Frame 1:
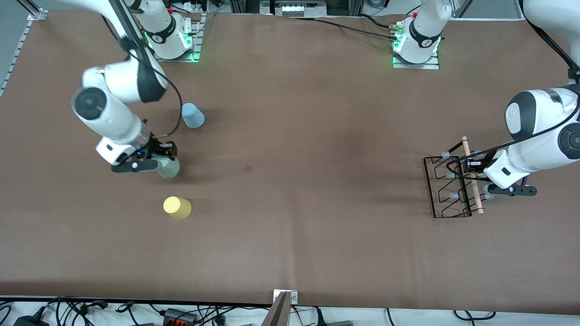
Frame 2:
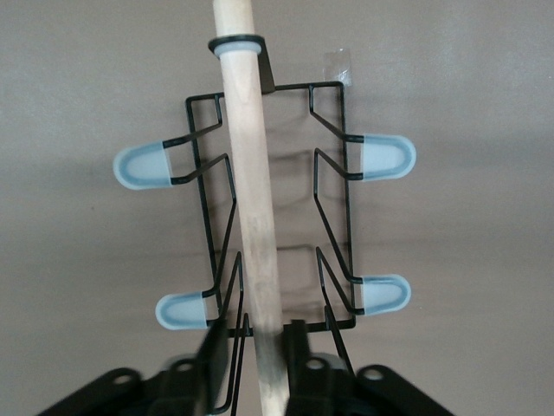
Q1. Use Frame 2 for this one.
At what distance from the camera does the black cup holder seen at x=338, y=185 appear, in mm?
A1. about 304 mm

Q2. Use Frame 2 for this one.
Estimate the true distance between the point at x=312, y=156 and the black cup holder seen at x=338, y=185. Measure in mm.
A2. about 35 mm

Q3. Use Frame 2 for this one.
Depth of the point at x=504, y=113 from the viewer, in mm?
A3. about 286 mm

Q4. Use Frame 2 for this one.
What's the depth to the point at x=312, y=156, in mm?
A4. about 298 mm

